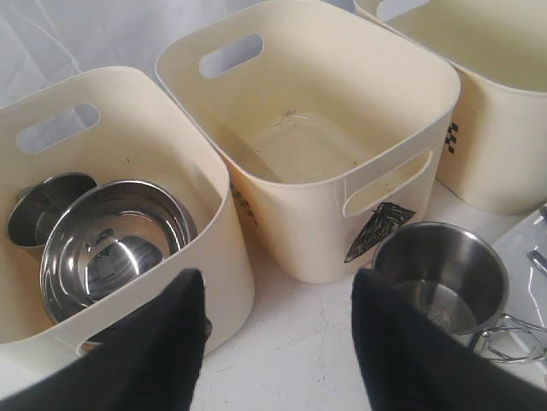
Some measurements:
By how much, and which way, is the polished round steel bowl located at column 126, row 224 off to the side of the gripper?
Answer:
Left by 4.7 inches
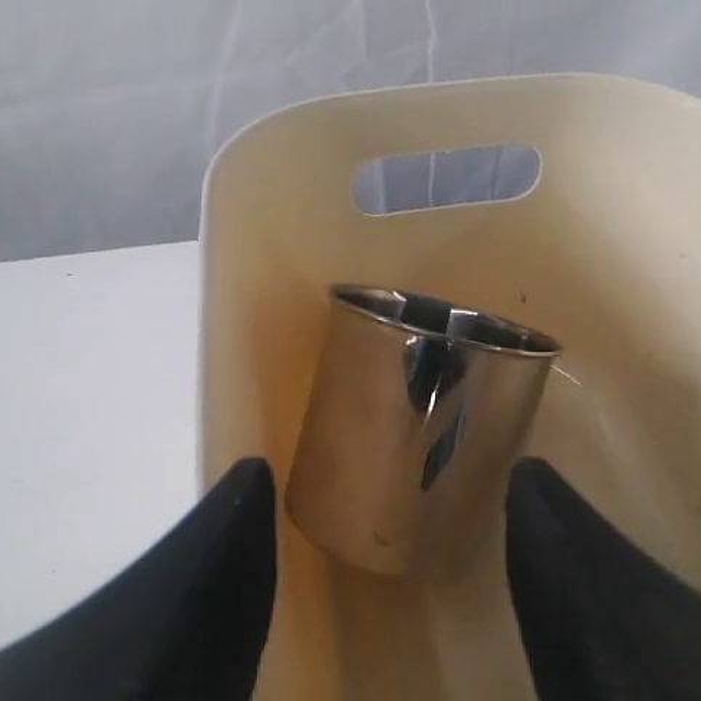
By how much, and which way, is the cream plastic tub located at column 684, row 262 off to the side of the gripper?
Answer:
Right by 4.3 inches
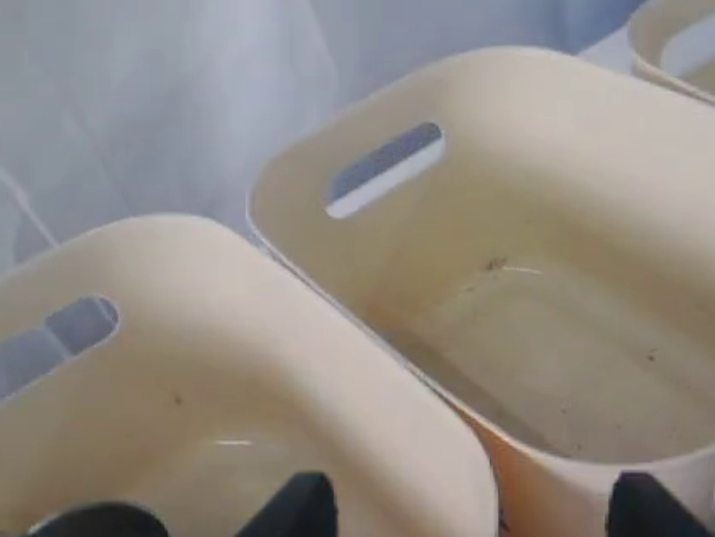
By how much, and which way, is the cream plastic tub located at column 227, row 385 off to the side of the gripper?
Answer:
Left by 4.7 inches
